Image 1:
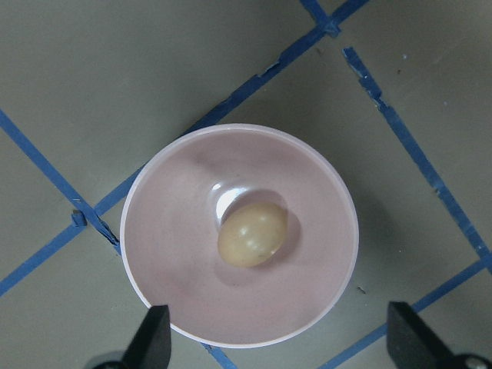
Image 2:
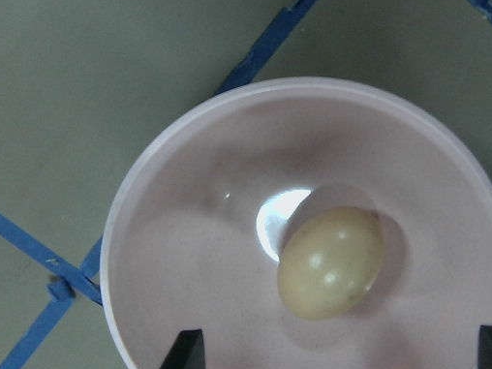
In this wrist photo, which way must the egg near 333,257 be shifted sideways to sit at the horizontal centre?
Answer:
left
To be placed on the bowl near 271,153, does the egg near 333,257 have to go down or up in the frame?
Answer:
up
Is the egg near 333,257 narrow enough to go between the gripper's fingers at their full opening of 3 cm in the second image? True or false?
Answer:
false
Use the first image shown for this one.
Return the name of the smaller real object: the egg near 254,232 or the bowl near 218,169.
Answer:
egg
